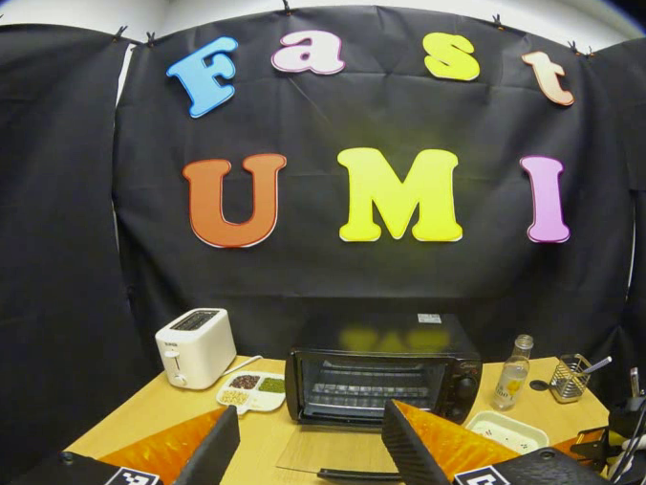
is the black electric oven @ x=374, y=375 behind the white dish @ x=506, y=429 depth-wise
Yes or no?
Yes.
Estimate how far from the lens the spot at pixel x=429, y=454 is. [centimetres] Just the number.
7.9
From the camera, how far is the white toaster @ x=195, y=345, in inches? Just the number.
23.3
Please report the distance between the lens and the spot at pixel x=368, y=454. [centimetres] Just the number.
39.0
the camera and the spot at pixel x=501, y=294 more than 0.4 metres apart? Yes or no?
Yes.
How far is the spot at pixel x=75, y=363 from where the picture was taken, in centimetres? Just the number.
60.1
